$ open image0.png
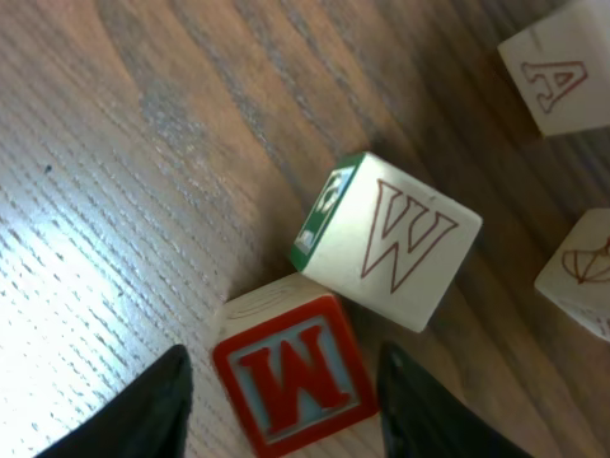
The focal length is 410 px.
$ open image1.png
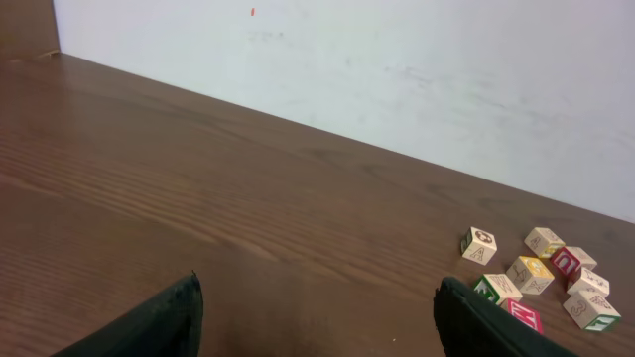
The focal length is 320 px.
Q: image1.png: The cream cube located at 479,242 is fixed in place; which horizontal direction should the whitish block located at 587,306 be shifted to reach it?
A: left
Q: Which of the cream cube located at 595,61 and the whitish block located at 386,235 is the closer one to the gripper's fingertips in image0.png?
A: whitish block
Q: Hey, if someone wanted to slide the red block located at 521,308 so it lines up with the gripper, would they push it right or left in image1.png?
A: left
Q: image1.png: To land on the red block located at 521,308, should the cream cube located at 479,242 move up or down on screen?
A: down
